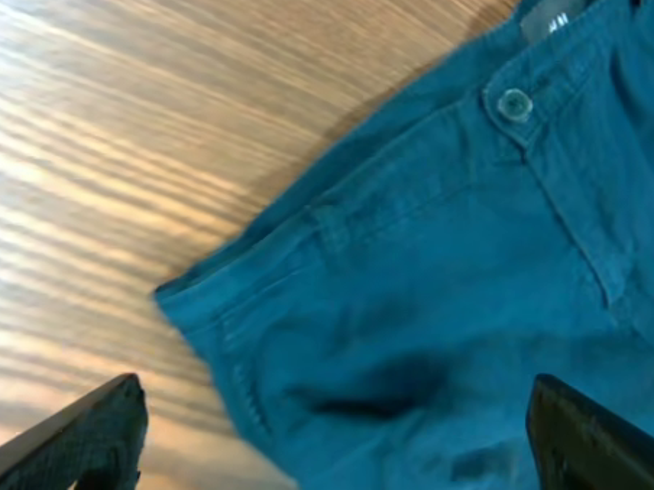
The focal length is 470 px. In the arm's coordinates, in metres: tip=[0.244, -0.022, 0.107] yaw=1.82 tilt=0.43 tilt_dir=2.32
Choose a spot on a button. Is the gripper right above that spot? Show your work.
Button: at (515, 104)
Where the gripper would land: (234, 243)
Gap right in the picture ≈ 0.142 m
Gap up in the picture ≈ 0.060 m
Picture right, in the arm's axes = (cos(yaw), sin(yaw)) = (cos(1.82), sin(1.82)) = (-0.247, 0.969)
Picture up, in the arm's axes = (-sin(yaw), cos(yaw)) = (-0.969, -0.247)
Move = gap right · picture right + gap up · picture up = 0.142 · (-0.247, 0.969) + 0.060 · (-0.969, -0.247) = (-0.093, 0.123) m
Goal = tip + move = (0.244, -0.022) + (-0.093, 0.123) = (0.151, 0.101) m
Distance to move = √((-0.093)² + 0.123²) = 0.154 m
Lined up (within 0.02 m)? 0.154 ≥ 0.02, so no
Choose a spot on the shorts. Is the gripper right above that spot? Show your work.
Shorts: at (544, 224)
Where the gripper would land: (234, 243)
Gap right in the picture ≈ 0.170 m
Gap up in the picture ≈ -0.005 m (as if seen from straight overhead; perspective puts the point's pixel above the landing spot)
Picture right, in the arm's axes = (cos(yaw), sin(yaw)) = (cos(1.82), sin(1.82)) = (-0.247, 0.969)
Picture up, in the arm's axes = (-sin(yaw), cos(yaw)) = (-0.969, -0.247)
Move = gap right · picture right + gap up · picture up = 0.170 · (-0.247, 0.969) + (-0.005) · (-0.969, -0.247) = (-0.037, 0.166) m
Goal = tip + move = (0.244, -0.022) + (-0.037, 0.166) = (0.207, 0.144) m
Distance to move = √((-0.037)² + 0.166²) = 0.170 m
Lined up (within 0.02 m)? 0.170 ≥ 0.02, so no
